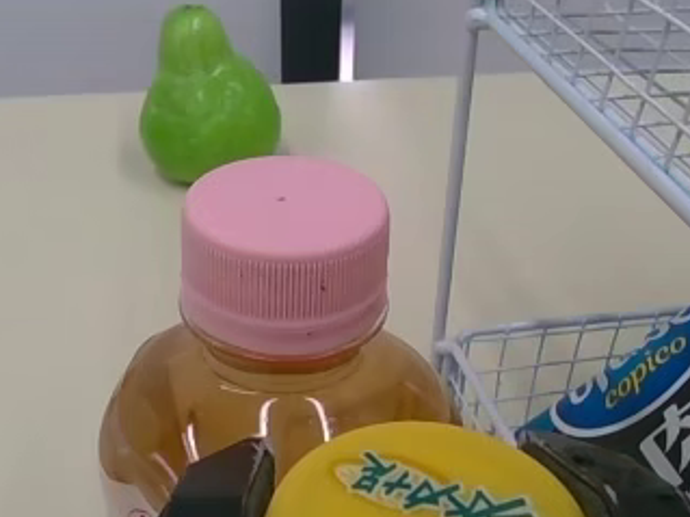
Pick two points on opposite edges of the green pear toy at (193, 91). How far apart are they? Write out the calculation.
Real size ≈ 6.1 cm
Endpoints: (142, 111), (253, 69)
Apparent size = √((253 - 142)² + (111 - 69)²) = 119 px
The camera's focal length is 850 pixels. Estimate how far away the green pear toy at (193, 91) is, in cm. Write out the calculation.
Distance from the camera = focal length × real size / apparent size = 850 × 6.1 / 119 = 43.6 cm
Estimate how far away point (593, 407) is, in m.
0.218
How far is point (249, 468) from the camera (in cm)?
8.7
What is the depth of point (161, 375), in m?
0.135
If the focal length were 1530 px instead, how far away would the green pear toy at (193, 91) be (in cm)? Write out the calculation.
Distance from the camera = focal length × real size / apparent size = 1530 × 6.1 / 119 = 78.4 cm
